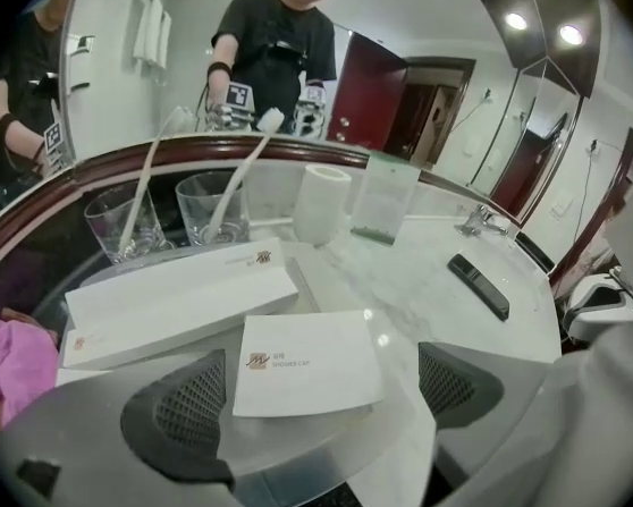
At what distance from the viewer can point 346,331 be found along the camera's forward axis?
106 mm

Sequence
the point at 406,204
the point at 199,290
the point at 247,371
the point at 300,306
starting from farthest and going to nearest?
the point at 406,204
the point at 300,306
the point at 199,290
the point at 247,371

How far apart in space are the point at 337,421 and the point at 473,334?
244mm

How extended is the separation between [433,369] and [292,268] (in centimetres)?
13.4

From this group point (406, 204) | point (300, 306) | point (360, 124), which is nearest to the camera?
point (300, 306)

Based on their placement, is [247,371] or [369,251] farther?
[369,251]

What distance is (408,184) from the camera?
0.261 meters

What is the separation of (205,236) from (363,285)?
0.202 m

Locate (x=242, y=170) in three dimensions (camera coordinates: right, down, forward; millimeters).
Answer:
(-85, -95, 179)

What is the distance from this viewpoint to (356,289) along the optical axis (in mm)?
209

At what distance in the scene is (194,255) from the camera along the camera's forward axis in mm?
115

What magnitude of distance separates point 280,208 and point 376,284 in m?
0.187

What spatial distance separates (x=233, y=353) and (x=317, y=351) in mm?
55

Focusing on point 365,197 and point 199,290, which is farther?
point 365,197

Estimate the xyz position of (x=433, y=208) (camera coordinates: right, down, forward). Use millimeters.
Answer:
(371, -149, 473)

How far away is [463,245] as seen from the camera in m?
0.410

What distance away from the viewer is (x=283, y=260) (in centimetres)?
14.5

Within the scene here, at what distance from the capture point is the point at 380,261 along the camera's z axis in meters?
0.263

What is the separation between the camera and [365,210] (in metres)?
0.287

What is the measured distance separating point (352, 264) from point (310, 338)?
0.522 feet

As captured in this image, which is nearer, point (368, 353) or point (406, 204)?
point (368, 353)

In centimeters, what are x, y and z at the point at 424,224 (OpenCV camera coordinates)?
(30.8, -8.8, 43.8)

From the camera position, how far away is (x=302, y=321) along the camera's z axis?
0.352 ft
